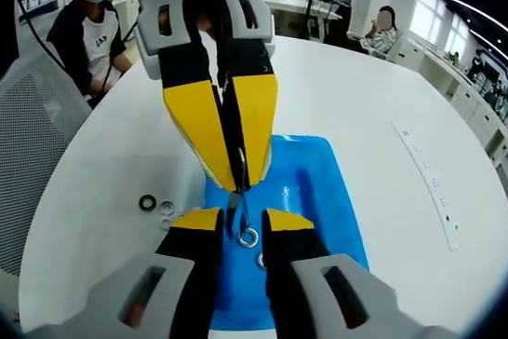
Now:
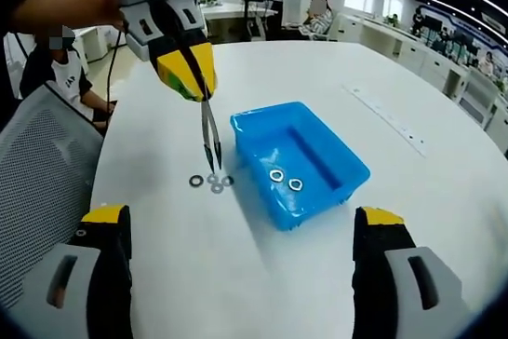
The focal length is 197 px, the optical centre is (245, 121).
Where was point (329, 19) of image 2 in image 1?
[393, 38]
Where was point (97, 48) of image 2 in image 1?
hidden
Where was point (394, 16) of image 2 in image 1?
[456, 54]
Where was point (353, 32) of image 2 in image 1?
[413, 59]
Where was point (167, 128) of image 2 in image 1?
[155, 121]
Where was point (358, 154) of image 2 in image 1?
[378, 233]
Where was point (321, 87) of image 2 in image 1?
[366, 117]
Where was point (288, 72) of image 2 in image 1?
[333, 86]
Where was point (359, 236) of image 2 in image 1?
on the gripper
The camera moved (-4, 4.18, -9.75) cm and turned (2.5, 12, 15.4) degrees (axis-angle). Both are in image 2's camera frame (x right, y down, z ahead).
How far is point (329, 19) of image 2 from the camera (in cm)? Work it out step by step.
Match in image 1: (393, 38)
Lens distortion: too large to triangulate
Estimated depth ≈ 183.3 cm
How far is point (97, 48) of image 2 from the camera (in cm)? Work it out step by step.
Match in image 1: hidden, so can't triangulate
Estimated depth ≈ 285.2 cm
